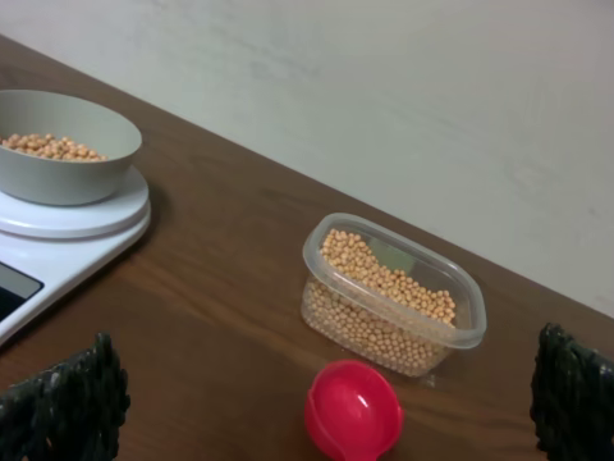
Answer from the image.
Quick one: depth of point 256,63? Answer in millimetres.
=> 581 mm.
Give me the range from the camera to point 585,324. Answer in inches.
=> 22 in.
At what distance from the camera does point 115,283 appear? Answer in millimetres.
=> 330 mm.
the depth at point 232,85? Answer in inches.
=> 24 in.
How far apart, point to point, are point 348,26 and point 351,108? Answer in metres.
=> 0.10 m.
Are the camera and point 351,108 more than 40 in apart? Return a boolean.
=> False
